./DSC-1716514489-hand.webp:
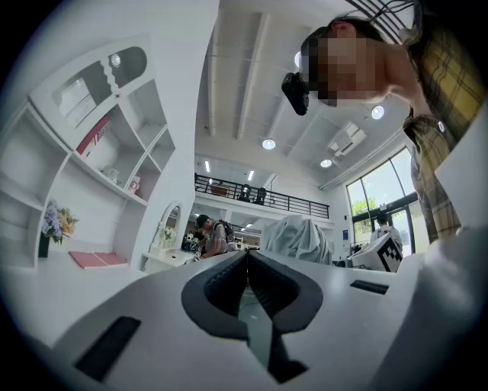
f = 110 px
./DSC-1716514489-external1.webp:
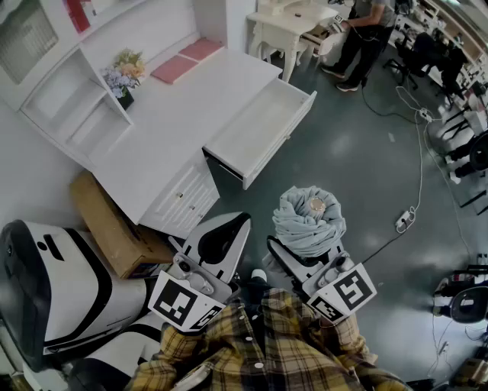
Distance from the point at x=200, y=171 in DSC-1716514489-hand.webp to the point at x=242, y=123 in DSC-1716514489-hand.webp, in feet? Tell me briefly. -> Somewhere around 10.3ft.
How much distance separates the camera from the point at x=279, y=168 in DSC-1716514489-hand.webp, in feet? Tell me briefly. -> Around 17.9ft.
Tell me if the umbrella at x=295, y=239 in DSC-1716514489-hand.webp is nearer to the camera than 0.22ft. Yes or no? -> No.
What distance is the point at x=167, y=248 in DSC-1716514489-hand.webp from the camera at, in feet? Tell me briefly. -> Depth: 4.4ft.
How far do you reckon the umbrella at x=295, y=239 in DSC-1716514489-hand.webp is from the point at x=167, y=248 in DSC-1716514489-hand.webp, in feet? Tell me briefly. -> Approximately 6.0ft.
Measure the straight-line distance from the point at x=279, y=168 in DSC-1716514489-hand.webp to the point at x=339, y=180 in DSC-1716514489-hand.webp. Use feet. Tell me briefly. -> Around 10.1ft, point to point.
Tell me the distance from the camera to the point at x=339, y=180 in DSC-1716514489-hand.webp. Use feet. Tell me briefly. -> 15.4ft, roughly.
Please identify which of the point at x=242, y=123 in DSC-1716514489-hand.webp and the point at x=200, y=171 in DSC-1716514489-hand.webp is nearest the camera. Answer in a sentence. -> That would be the point at x=242, y=123 in DSC-1716514489-hand.webp.
